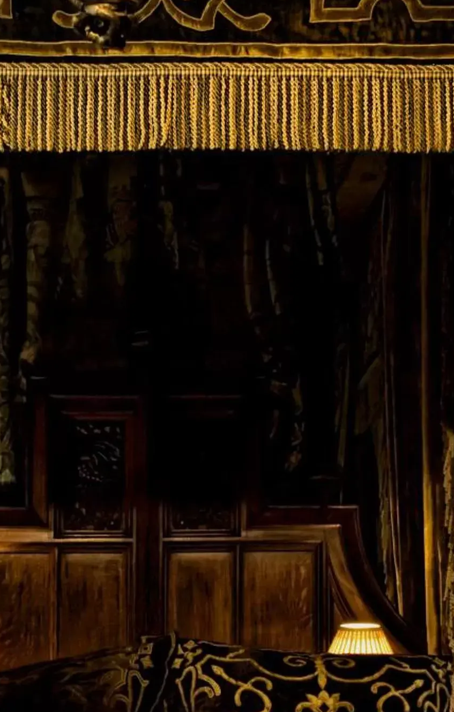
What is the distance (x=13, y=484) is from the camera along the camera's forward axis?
6187 millimetres

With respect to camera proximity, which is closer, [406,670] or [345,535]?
[406,670]

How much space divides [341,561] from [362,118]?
8.82 ft

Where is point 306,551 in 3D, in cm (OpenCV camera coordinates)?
(31, 77, 619)

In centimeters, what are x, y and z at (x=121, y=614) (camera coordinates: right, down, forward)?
(-41, 101, 609)

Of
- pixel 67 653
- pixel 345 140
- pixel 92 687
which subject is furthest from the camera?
pixel 67 653

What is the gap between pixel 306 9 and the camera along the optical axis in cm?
386

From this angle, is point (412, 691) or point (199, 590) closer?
point (412, 691)

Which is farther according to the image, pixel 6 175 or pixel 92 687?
pixel 6 175

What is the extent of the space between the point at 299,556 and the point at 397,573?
0.39 metres

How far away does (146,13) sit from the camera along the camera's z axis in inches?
150

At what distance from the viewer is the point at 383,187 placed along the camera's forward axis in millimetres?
6463

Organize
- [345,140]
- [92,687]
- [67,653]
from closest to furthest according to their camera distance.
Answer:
[345,140]
[92,687]
[67,653]

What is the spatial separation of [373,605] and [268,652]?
1373mm

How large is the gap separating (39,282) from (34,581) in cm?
119

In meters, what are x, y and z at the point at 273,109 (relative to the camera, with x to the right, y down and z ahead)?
(0.11, -0.59, 3.84)

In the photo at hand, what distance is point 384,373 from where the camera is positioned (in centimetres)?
624

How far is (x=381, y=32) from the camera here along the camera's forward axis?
387 cm

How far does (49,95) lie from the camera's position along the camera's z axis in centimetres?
380

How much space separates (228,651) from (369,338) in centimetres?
201

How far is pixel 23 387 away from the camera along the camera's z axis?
6.22m

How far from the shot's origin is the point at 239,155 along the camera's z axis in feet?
20.6

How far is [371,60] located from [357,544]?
9.02 feet
